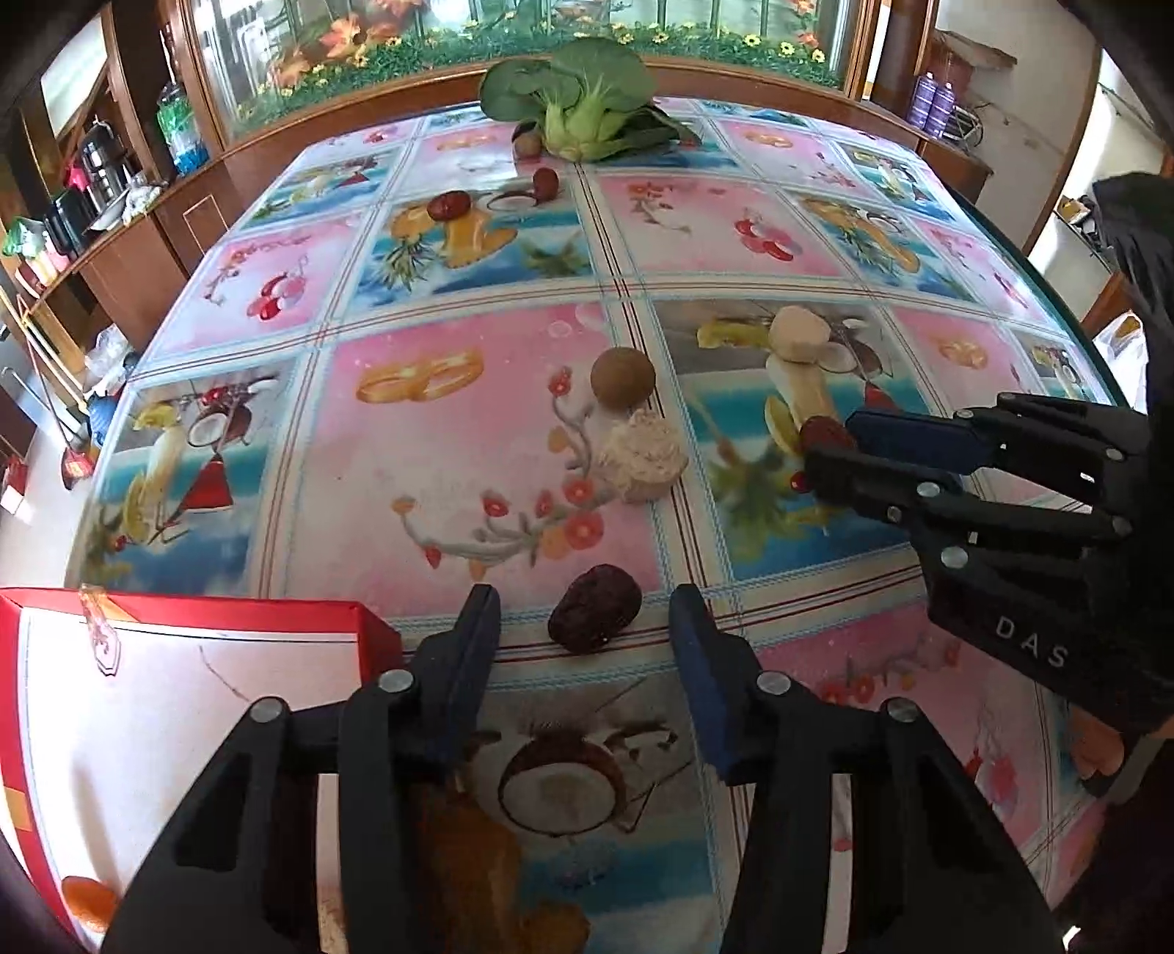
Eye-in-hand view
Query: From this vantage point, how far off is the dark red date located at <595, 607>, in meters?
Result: 0.113 meters.
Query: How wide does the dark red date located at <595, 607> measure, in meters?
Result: 0.019 meters.
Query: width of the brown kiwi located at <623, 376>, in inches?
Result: 0.9 inches.
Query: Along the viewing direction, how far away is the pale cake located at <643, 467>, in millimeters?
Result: 129 millimeters.
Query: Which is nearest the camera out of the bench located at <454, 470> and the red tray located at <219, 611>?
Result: The red tray.
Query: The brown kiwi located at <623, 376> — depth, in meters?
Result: 0.146 meters.
